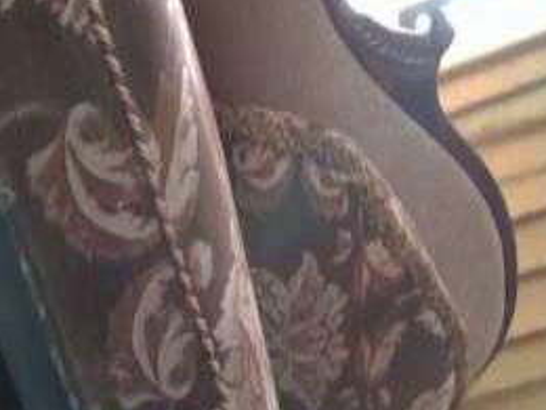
the surface at column 137, row 64 observed depth = 0.69 m
real distance the surface at column 429, row 251 to the surface at column 240, row 198 = 0.67 m
how much farther the surface at column 429, row 251 is than the surface at column 240, row 198 = 0.47 m
